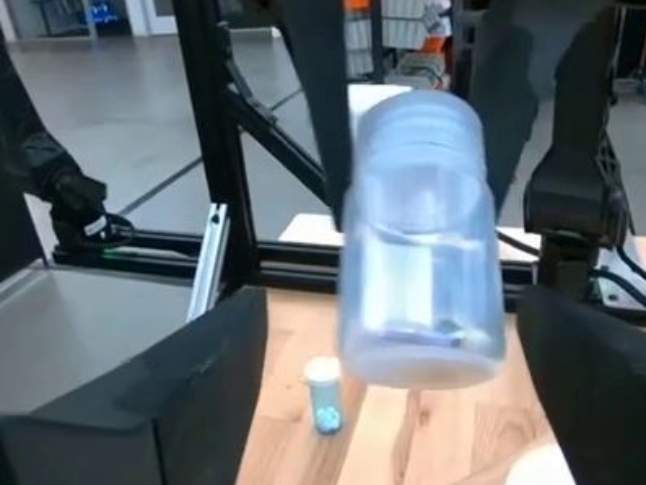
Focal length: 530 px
1. If I put my fingers on the right side of the white cap located at (323, 373), from the camera's view, are they between the white cap located at (323, 373) and the bottle located at (420, 269)?
(1) yes
(2) no
(1)
2. Between the claim that the white cap located at (323, 373) is further left than the bottle located at (420, 269) and the claim that the bottle located at (420, 269) is further left than the white cap located at (323, 373), which is correct, the first claim or the second claim?
(1) the first claim
(2) the second claim
(1)
3. Would the camera flash's light be weaker by the time it reached the bottle located at (420, 269) than at the white cap located at (323, 373)?
(1) yes
(2) no
(2)
